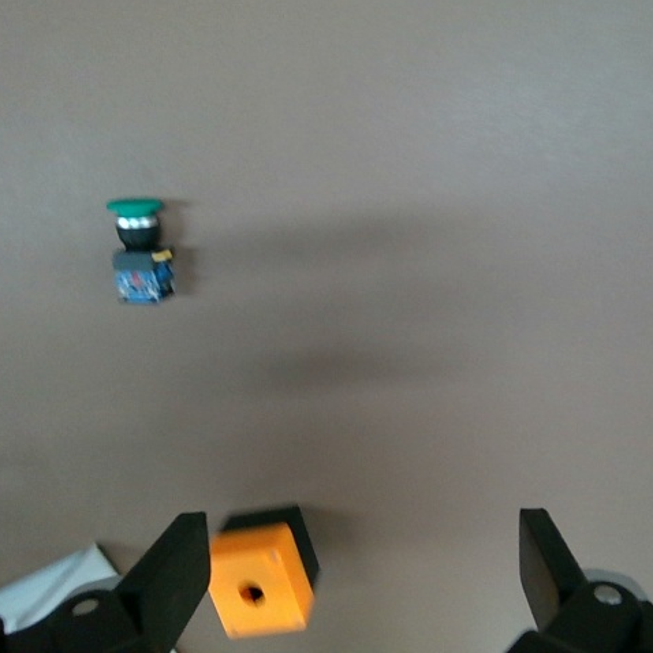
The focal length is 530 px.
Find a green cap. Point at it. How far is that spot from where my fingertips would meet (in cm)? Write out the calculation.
Where the fingertips would meet: at (364, 519), depth ≈ 16.4 cm
Green cap: at (130, 208), depth ≈ 39.7 cm
Forward = object depth - fingertip depth = 39.7 - 16.4 = 23.3 cm
Right of the fingertips ≈ -19.3 cm
Down from the fingertips ≈ -15.0 cm
Straight-line distance = √(forward² + right² + down²) = √(23.3² + (-19.3)² + (-15.0)²) = 33.8 cm
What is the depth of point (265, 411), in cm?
46.2
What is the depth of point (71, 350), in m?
0.463
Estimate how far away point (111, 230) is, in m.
0.428
